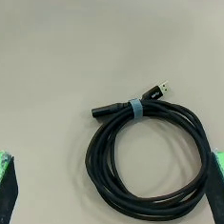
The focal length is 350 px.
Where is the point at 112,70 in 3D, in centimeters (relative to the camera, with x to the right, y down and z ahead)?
(0.0, -5.0, 42.5)

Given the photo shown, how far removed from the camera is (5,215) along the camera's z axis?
0.379ft

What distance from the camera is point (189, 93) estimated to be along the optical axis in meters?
0.41

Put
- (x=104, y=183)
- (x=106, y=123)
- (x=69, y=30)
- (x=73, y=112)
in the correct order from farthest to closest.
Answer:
(x=69, y=30) > (x=73, y=112) > (x=106, y=123) > (x=104, y=183)

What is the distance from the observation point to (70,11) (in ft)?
1.53

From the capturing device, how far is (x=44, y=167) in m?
0.38

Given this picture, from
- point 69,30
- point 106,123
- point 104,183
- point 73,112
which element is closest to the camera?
point 104,183

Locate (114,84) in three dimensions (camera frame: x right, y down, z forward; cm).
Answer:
(0.4, -3.3, 41.7)

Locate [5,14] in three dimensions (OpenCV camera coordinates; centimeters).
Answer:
(-15.4, -13.9, 46.8)

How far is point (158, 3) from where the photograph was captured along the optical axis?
1.544 feet

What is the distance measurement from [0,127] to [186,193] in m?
0.22

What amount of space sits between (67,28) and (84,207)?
0.780 ft

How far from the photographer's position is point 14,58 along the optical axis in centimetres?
43.6

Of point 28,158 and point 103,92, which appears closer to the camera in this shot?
point 28,158

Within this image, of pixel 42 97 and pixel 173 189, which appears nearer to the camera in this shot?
pixel 173 189

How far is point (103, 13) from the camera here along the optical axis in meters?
0.46

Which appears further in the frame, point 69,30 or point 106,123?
point 69,30

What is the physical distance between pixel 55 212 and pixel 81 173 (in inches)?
2.01

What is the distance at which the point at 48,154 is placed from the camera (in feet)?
1.25

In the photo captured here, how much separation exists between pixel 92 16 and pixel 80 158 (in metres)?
0.20

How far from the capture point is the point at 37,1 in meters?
0.48

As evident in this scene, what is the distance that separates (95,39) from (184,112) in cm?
15.3

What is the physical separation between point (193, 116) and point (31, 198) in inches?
7.81
